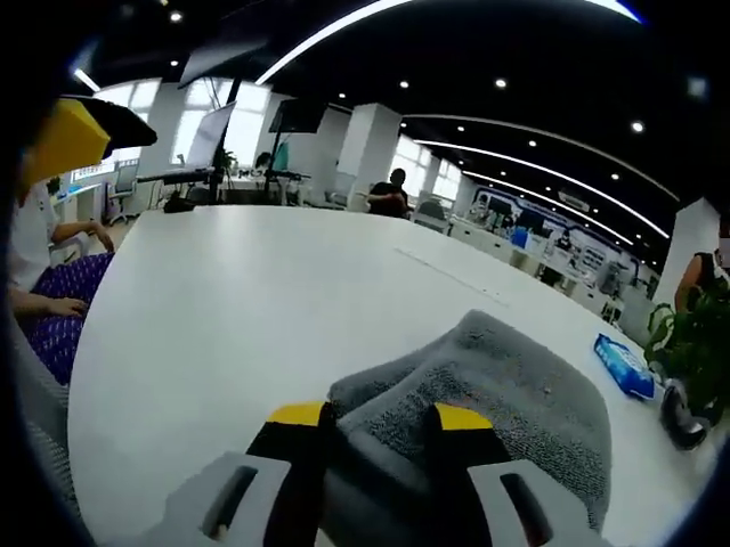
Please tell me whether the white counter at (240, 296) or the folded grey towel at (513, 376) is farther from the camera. white counter
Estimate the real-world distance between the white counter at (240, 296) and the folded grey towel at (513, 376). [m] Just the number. 0.253
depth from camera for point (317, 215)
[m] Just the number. 0.719
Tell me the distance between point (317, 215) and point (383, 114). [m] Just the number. 4.068
